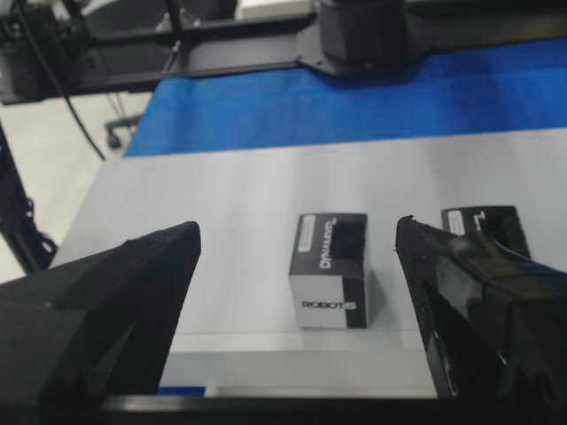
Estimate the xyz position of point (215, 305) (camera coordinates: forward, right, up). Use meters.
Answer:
(0.426, -0.048, -0.063)

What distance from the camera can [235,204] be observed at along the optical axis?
20.19 inches

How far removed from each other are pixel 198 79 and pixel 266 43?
135 millimetres

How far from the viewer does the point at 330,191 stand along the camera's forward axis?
50.6 centimetres

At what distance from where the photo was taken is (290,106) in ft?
2.509

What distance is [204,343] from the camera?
0.400 m

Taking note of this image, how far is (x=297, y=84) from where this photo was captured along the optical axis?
2.638 ft

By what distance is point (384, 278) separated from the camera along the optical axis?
16.57 inches

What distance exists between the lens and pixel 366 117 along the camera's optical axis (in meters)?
0.719

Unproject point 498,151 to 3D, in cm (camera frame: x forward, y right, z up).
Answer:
(51.3, 19.4, 6.1)

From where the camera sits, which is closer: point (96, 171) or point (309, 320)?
point (309, 320)

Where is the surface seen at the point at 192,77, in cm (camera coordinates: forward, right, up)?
(86.6, -13.2, 21.6)

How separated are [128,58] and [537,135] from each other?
70.3 centimetres

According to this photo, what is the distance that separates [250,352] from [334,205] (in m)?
0.158

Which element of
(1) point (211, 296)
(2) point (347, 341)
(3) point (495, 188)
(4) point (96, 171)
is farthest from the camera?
(4) point (96, 171)

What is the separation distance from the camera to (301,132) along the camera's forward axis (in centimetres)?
71.6

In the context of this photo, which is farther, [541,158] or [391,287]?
[541,158]

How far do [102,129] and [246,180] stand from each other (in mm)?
1803

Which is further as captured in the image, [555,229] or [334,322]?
[555,229]

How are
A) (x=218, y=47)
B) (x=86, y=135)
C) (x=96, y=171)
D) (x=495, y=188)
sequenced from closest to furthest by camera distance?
(x=495, y=188) < (x=86, y=135) < (x=218, y=47) < (x=96, y=171)

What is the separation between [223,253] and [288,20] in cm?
60.5

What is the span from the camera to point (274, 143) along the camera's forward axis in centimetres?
70.6

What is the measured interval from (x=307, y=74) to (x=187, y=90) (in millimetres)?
176
